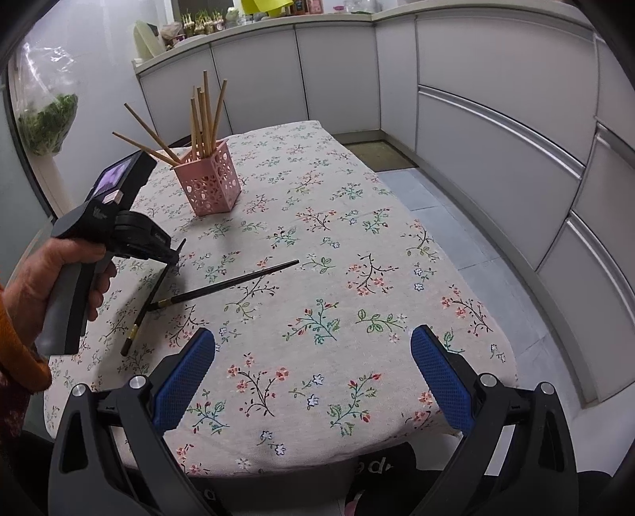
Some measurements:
Prompt: Is the spot at [471, 134] or is the spot at [381, 224] the farther one from the camera?
Response: the spot at [471, 134]

Prompt: I need to know if the spot at [470, 442] is closer than 2 centimeters to the camera.
Response: no

Prompt: Report the point-to-point distance between the spot at [470, 442] and the spot at [471, 134].
Response: roughly 81.9 centimeters

Prompt: Camera-to-spot at [457, 156] range?
Response: roughly 68.0 centimeters

